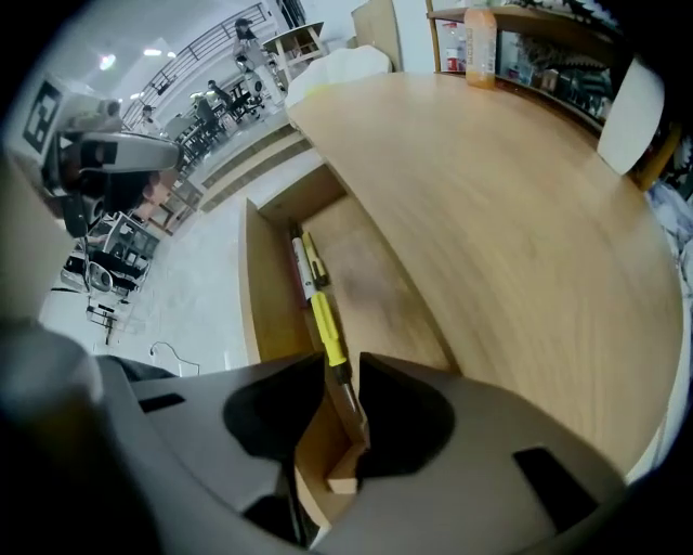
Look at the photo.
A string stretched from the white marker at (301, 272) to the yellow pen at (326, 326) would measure 8.2 centimeters.
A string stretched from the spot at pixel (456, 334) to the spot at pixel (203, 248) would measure 150.0 centimeters.
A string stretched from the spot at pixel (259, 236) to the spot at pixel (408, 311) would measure 21.0 centimeters.
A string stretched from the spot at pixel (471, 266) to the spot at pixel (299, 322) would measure 18.3 centimeters.
